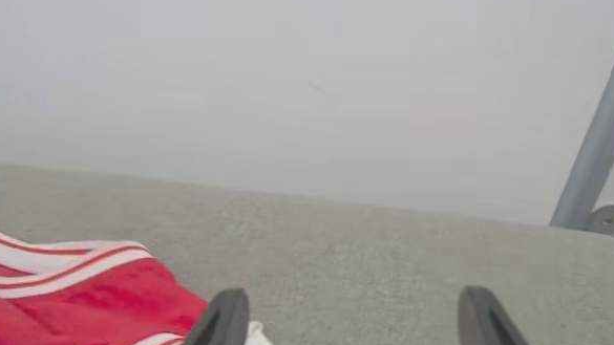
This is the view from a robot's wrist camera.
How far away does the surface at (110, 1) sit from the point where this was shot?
44.3 centimeters
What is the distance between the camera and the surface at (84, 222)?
33.3 centimeters
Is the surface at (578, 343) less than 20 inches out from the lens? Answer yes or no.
yes
